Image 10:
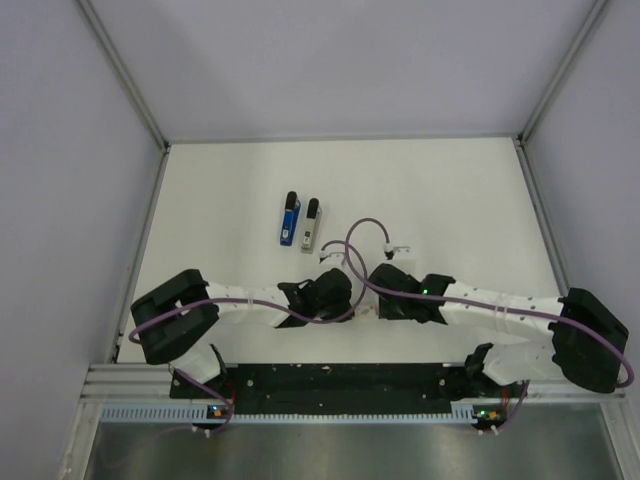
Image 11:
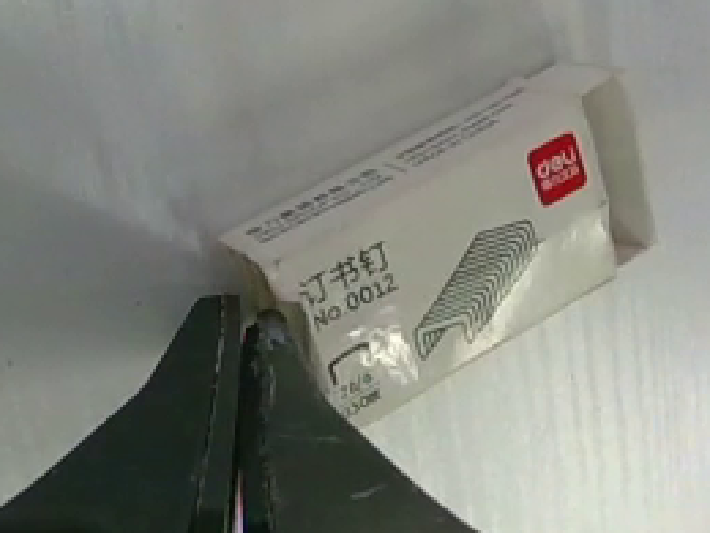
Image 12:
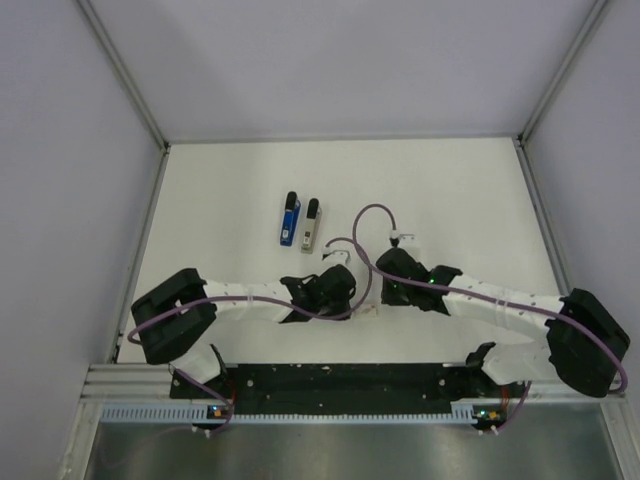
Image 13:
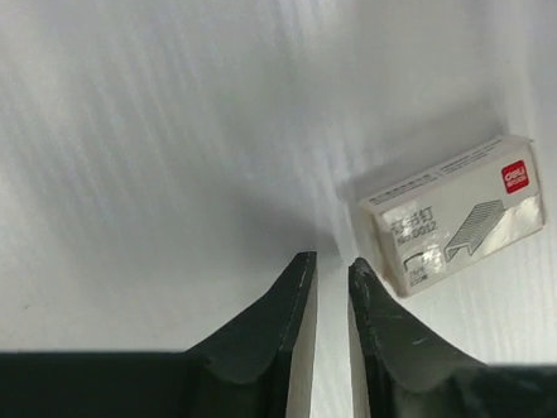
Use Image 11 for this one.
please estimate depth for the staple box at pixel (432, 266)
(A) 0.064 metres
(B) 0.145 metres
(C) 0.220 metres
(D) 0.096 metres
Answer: B
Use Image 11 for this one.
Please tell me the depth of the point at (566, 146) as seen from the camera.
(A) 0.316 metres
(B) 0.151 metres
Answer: B
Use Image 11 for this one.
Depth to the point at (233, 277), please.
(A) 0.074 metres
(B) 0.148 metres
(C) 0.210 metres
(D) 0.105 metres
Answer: B
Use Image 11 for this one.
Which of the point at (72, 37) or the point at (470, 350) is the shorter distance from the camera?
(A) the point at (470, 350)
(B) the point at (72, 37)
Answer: B
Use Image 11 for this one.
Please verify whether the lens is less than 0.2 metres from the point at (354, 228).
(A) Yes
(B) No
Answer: A
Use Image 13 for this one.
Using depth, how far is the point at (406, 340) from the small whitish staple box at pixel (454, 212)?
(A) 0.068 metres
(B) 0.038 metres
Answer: A
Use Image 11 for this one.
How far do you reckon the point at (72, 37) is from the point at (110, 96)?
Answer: 0.009 metres.
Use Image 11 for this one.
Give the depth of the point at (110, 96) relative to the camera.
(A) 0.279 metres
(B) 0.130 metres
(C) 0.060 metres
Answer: B
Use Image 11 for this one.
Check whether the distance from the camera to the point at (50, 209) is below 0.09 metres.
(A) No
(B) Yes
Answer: A
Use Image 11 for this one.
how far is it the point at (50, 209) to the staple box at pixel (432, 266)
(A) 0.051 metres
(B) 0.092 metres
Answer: A
